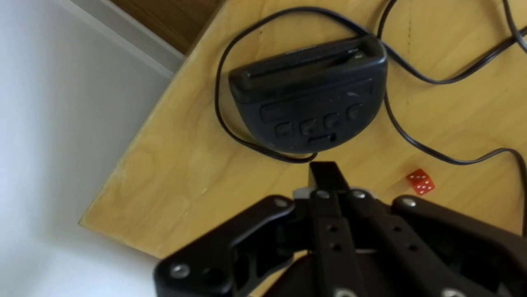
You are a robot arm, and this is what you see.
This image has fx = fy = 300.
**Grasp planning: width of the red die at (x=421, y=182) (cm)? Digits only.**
1.8

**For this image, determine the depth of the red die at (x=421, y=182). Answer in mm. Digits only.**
258

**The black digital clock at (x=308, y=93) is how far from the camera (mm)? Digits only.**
181

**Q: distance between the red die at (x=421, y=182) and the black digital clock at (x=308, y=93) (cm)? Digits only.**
14.5

